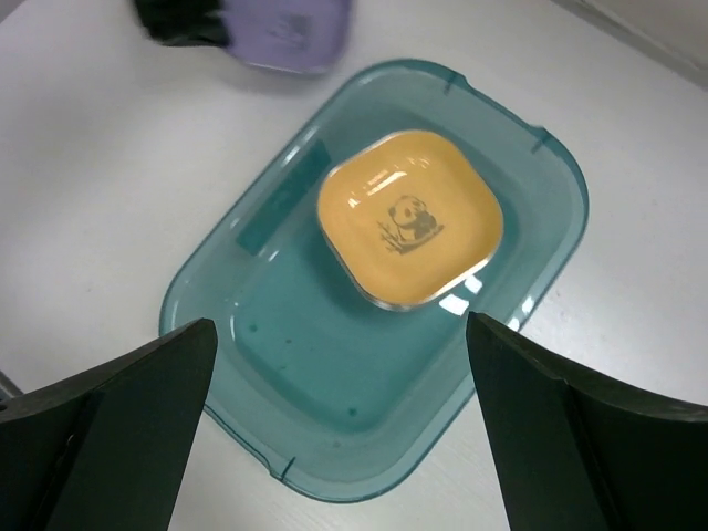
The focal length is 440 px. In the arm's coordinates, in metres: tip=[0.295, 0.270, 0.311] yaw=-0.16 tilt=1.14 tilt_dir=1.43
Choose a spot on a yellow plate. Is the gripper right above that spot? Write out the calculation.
Yellow plate: at (412, 221)
Going straight down, the gripper lands at: (365, 366)
Offset right in the picture ≈ 0.047 m
Offset up in the picture ≈ 0.131 m
Picture right, in the arm's axes = (cos(yaw), sin(yaw)) = (cos(-0.16), sin(-0.16)) = (0.987, -0.159)
Picture up, in the arm's axes = (-sin(yaw), cos(yaw)) = (0.159, 0.987)
Move = offset right × picture right + offset up × picture up = 0.047 × (0.987, -0.159) + 0.131 × (0.159, 0.987) = (0.067, 0.122) m
Goal = tip + move = (0.295, 0.270) + (0.067, 0.122) = (0.362, 0.392) m
Distance to move = √(0.067² + 0.122²) = 0.139 m
Lined up (within 0.02 m)? 0.139 ≥ 0.02, so no
